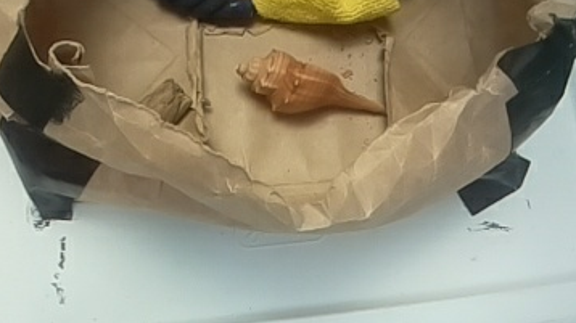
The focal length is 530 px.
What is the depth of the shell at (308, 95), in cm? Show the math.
Physical span ≈ 2.5 cm
Edges: (301, 114), (320, 68)
Span in pixels = √((320 - 301)² + (114 - 68)²) = 50 px
Distance = focal length × physical span / span in pixels = 530 × 2.5 / 50 = 26.5 cm
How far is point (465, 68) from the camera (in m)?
0.282
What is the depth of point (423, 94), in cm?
28.2
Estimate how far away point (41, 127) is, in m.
0.177
